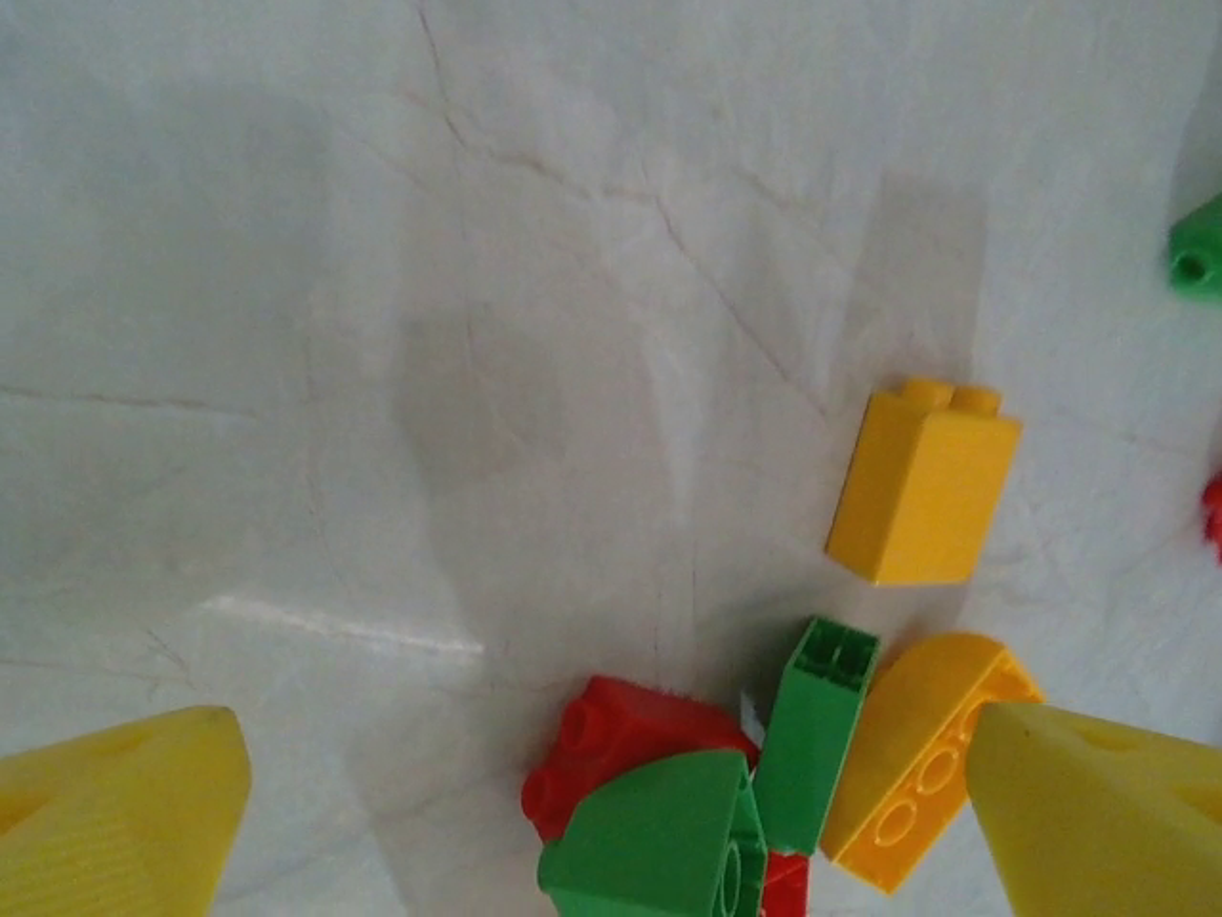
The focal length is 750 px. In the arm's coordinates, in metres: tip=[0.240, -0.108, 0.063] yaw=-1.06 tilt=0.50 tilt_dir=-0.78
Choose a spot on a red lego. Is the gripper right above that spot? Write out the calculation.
Red lego: pixel (621, 725)
Spot straight below the gripper: (480, 586)
Gap right in the picture ≈ 0.021 m
Gap up in the picture ≈ -0.028 m
Picture right, in the arm's axes = (cos(yaw), sin(yaw)) = (cos(-1.06), sin(-1.06)) = (0.489, -0.872)
Picture up, in the arm's axes = (-sin(yaw), cos(yaw)) = (0.872, 0.489)
Move = gap right × picture right + gap up × picture up = 0.021 × (0.489, -0.872) + (-0.028) × (0.872, 0.489) = (-0.014, -0.032) m
Target = tip + move = (0.240, -0.108) + (-0.014, -0.032) = (0.226, -0.140) m
Distance to move = √((-0.014)² + (-0.032)²) = 0.035 m
Lined up (within 0.02 m)? 0.035 ≥ 0.02, so no
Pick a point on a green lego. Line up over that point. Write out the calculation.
Green lego: pixel (663, 841)
Spot straight below the gripper: (480, 586)
Gap right in the picture ≈ 0.019 m
Gap up in the picture ≈ -0.038 m
Picture right, in the arm's axes = (cos(yaw), sin(yaw)) = (cos(-1.06), sin(-1.06)) = (0.489, -0.872)
Picture up, in the arm's axes = (-sin(yaw), cos(yaw)) = (0.872, 0.489)
Move = gap right × picture right + gap up × picture up = 0.019 × (0.489, -0.872) + (-0.038) × (0.872, 0.489) = (-0.024, -0.035) m
Target = tip + move = (0.240, -0.108) + (-0.024, -0.035) = (0.216, -0.143) m
Distance to move = √((-0.024)² + (-0.035)²) = 0.042 m
Lined up already (within 0.02 m)? 0.042 ≥ 0.02, so no
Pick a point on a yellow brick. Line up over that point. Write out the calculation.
Yellow brick: pixel (936, 447)
Spot straight below the gripper: (480, 586)
Gap right in the picture ≈ 0.091 m
Gap up in the picture ≈ 0.017 m
Picture right, in the arm's axes = (cos(yaw), sin(yaw)) = (cos(-1.06), sin(-1.06)) = (0.489, -0.872)
Picture up, in the arm's axes = (-sin(yaw), cos(yaw)) = (0.872, 0.489)
Move = gap right × picture right + gap up × picture up = 0.091 × (0.489, -0.872) + 0.017 × (0.872, 0.489) = (0.059, -0.071) m
Target = tip + move = (0.240, -0.108) + (0.059, -0.071) = (0.299, -0.179) m
Distance to move = √(0.059² + (-0.071)²) = 0.092 m
Lined up already (within 0.02 m)? 0.092 ≥ 0.02, so no
